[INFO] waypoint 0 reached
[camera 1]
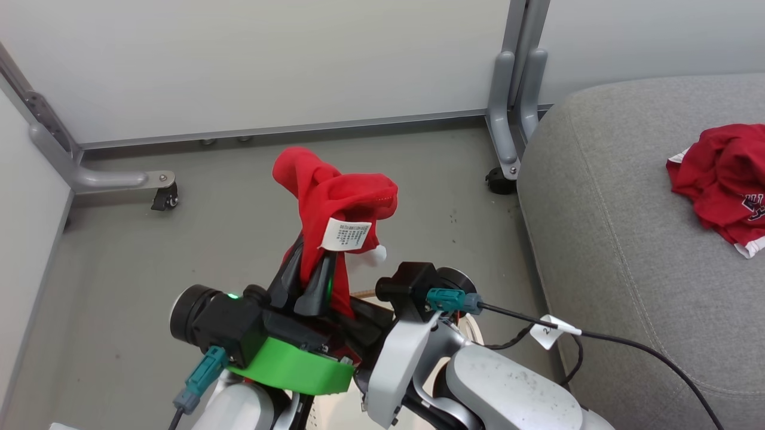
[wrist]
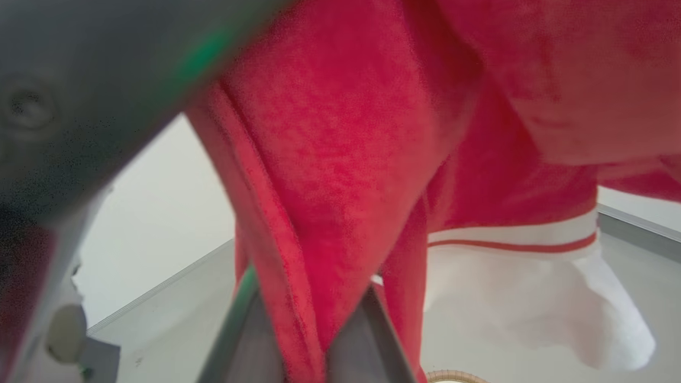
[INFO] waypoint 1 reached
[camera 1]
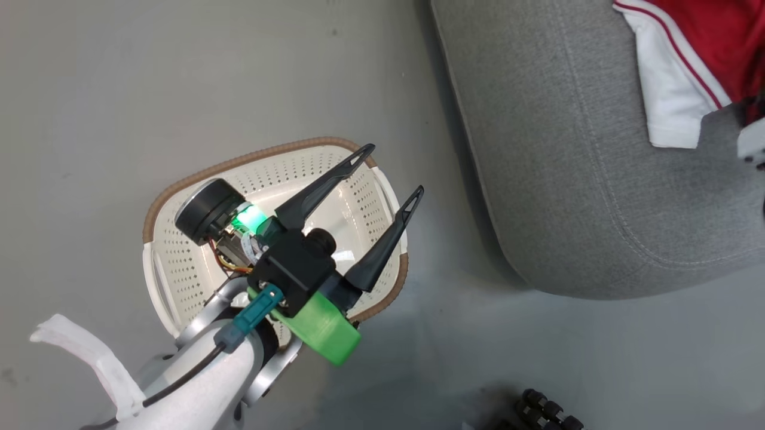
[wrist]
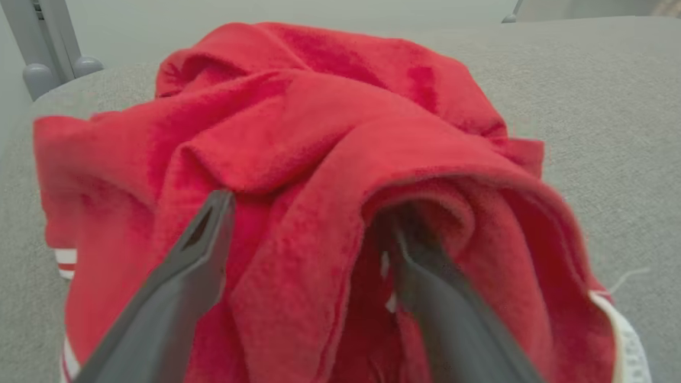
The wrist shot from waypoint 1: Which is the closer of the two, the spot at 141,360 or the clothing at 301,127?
The spot at 141,360.
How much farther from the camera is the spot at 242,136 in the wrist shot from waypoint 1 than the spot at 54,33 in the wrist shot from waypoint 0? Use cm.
7.3 cm.
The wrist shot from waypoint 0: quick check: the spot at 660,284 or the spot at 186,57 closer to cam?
The spot at 186,57.
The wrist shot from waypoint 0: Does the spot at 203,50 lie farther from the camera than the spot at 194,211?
No.
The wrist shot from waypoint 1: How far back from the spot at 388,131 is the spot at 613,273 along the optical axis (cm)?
Approximately 13.6 cm.
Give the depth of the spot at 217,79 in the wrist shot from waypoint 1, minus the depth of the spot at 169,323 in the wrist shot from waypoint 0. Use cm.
-51.0 cm.
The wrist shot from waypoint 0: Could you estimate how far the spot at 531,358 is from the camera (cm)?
Approximately 63.6 cm.
